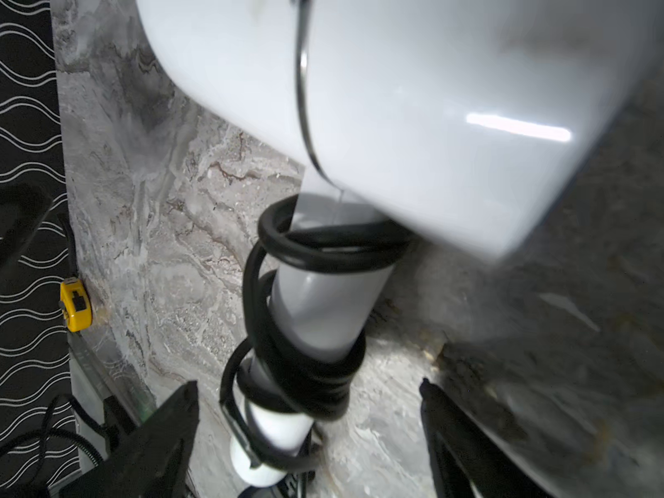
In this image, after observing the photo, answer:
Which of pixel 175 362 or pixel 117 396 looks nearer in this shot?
pixel 175 362

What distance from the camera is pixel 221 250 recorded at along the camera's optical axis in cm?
17.1

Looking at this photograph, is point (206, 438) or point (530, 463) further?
point (206, 438)

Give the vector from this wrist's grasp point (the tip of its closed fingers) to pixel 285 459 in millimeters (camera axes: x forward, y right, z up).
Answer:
(15, -12, -29)

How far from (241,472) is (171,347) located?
0.145 metres

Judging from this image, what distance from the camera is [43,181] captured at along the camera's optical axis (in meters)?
0.378

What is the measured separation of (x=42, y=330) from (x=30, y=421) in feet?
0.479

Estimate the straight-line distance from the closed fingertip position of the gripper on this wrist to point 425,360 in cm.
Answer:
4.4

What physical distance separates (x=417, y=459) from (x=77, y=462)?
70.7 centimetres

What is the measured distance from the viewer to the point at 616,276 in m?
0.078

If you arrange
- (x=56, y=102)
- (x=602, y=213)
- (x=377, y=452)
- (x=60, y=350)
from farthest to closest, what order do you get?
(x=60, y=350) > (x=56, y=102) > (x=377, y=452) > (x=602, y=213)

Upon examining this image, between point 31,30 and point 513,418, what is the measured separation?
2.005 feet

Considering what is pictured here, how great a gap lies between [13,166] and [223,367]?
17.29 inches

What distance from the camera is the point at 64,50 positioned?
0.985 feet

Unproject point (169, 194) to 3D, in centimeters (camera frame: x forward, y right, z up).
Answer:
(20.0, -12.3, 3.9)

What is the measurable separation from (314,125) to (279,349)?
0.196 ft

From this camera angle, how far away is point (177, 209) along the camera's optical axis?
0.639 feet

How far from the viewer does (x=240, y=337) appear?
0.559ft

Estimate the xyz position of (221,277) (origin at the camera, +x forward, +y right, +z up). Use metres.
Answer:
(0.174, -0.071, -0.016)

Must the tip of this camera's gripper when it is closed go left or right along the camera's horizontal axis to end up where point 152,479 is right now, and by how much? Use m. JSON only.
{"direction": "left", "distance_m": 0.038}

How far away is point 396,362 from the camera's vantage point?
0.115m

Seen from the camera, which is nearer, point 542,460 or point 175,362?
point 542,460

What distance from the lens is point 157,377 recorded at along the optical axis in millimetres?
251

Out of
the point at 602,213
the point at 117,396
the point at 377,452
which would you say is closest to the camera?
the point at 602,213

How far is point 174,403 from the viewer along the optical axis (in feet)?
0.249

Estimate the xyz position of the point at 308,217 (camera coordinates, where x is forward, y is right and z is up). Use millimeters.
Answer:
(74, -7, 8)

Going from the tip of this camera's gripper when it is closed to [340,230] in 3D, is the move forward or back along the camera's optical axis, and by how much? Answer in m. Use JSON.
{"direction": "back", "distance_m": 0.028}
